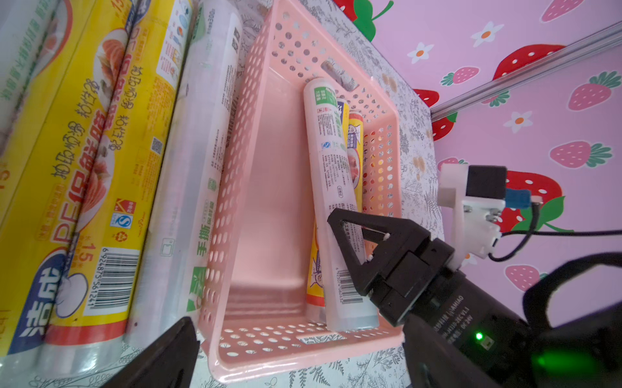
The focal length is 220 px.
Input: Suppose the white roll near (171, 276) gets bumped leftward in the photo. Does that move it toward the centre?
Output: no
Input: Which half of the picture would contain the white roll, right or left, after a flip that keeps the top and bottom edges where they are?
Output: right
